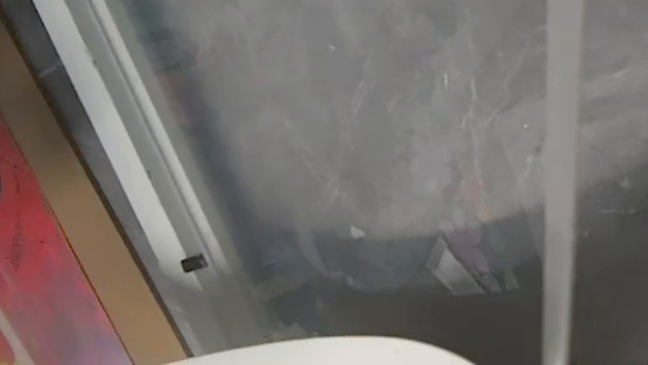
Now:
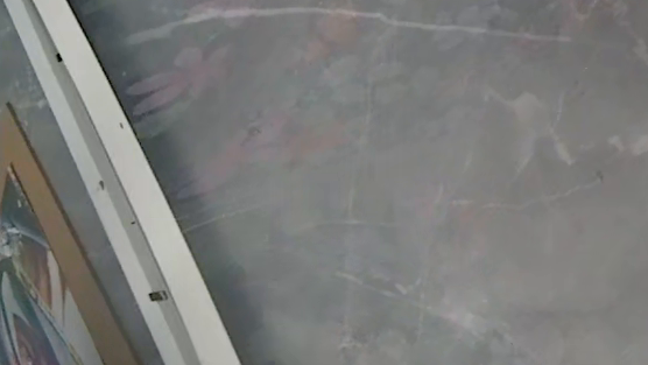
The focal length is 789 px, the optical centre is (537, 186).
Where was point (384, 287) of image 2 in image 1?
out of view
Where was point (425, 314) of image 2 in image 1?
out of view
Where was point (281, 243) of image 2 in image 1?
out of view
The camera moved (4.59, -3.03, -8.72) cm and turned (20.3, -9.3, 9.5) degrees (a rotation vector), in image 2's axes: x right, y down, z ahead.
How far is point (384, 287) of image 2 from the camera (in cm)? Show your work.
Match in image 1: out of view, so can't triangulate
Estimated depth ≈ 29.1 cm
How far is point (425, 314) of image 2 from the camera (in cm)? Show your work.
Match in image 1: out of view, so can't triangulate
Estimated depth ≈ 27.9 cm
